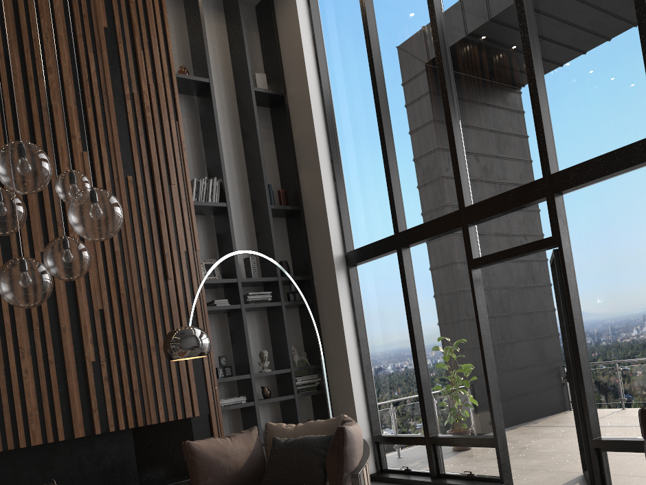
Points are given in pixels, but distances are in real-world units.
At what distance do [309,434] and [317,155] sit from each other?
333 centimetres

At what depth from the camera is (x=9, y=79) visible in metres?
5.45

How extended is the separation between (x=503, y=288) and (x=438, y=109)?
425cm

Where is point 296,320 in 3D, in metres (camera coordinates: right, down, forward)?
(-0.32, 0.93, 7.11)

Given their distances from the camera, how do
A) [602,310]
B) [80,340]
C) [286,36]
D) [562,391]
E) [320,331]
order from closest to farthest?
[602,310] < [80,340] < [320,331] < [286,36] < [562,391]

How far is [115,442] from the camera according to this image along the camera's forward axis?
551 cm

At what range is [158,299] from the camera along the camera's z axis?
18.6 feet

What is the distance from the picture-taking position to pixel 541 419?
8.93 metres

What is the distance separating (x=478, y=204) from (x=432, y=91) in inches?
50.2

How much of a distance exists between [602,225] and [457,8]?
7.94 ft

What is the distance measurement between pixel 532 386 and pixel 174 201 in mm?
6258

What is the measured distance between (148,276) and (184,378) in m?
1.01

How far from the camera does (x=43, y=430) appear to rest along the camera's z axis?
480 centimetres

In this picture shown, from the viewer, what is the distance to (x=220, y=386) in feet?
20.8

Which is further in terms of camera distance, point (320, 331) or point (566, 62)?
point (320, 331)

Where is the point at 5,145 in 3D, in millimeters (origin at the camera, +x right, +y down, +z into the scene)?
(-1313, -393, 2594)

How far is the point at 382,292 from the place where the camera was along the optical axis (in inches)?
254

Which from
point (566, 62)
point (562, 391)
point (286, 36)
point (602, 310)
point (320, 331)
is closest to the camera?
point (602, 310)

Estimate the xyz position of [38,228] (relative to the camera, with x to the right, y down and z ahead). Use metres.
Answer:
(-2.43, -0.11, 5.23)

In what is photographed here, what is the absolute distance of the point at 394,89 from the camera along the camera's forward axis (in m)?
6.37

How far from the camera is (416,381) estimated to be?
19.3 feet

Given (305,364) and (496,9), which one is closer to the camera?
(496,9)

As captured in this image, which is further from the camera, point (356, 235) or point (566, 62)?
point (356, 235)
